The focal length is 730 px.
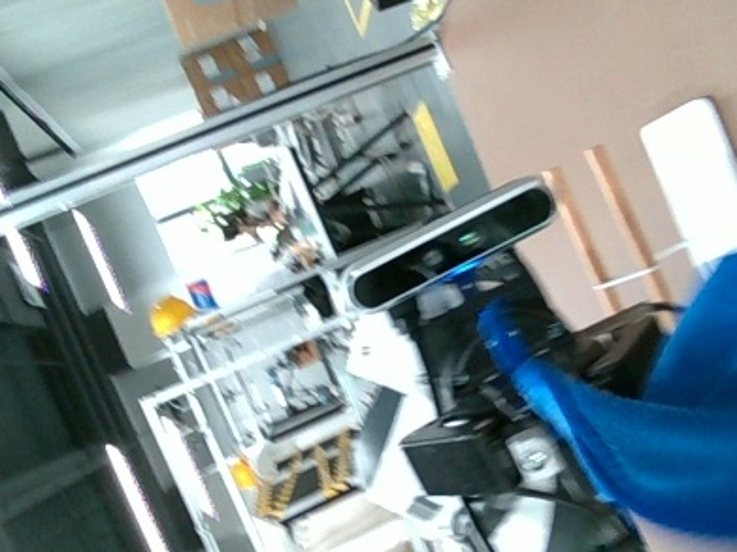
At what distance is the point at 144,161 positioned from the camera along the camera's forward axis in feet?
3.94

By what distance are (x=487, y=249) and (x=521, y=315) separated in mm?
35

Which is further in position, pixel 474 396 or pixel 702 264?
pixel 702 264

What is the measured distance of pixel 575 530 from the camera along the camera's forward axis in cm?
34.2

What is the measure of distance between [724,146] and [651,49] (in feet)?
0.41

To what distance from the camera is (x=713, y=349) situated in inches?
10.87

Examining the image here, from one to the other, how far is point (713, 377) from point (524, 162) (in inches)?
32.65

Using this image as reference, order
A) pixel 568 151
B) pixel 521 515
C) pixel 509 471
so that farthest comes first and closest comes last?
pixel 568 151 > pixel 521 515 > pixel 509 471

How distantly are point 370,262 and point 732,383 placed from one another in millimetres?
164

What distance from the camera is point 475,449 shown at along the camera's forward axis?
1.081 feet

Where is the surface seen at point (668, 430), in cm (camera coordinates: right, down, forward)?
(10.3, 5.3, 24.1)

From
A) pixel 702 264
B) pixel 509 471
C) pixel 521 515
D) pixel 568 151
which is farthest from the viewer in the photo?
pixel 568 151

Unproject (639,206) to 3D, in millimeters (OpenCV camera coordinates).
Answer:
(306, -79, 808)

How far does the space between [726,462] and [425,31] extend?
1094 millimetres

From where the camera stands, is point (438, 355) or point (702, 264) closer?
point (438, 355)

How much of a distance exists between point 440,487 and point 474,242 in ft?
0.40

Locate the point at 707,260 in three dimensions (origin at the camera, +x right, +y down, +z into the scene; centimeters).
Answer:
(33.9, -1.5, 70.7)

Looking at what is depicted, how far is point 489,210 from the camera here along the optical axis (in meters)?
0.34

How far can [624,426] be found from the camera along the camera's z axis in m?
0.24

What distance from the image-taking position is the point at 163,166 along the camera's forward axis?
121.4 centimetres

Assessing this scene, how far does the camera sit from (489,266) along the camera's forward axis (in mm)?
345

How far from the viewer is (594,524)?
0.35 meters

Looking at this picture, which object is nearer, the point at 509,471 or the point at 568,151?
the point at 509,471
